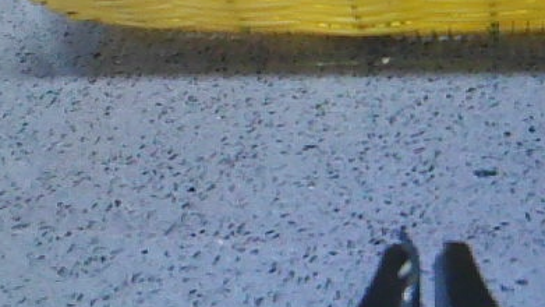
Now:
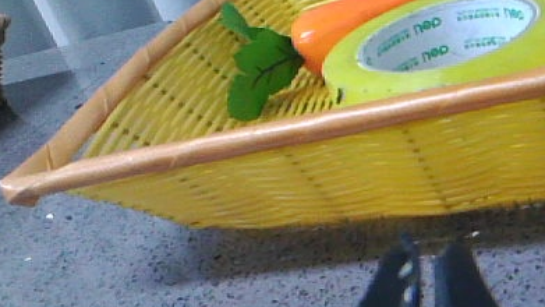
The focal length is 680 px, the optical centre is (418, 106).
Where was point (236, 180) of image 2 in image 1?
out of view
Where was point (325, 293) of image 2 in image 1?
[217, 101]
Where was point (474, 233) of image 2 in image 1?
[386, 59]
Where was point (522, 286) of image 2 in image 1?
[430, 113]
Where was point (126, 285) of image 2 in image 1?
out of view
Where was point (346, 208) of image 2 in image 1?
[248, 15]
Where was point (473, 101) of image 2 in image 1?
out of view
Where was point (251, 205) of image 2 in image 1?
out of view
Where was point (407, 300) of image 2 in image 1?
on the gripper
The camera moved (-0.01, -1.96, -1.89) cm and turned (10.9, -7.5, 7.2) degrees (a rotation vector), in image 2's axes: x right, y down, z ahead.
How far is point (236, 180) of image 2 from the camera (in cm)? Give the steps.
Match in image 1: out of view, so can't triangulate
Depth ≈ 25.3 cm
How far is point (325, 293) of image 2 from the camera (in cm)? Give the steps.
Match in image 1: (217, 101)
Lens distortion: small
Corrected for the turn = (217, 101) rotated by (-10.9, 7.5, -7.2) degrees = (317, 250)
Disparity in y = 250 − 293 = -43 px
Pixels from centre = 250 − 106 = 144 px
Depth = (focal length × move down − pixels from centre × move ahead) / disparity = (680 × (-1.96) − 144 × (-1.89)) / (-43) = (-1332.8 − (-272.16)) / (-43) = -1060.64 / (-43) = 24.7 cm
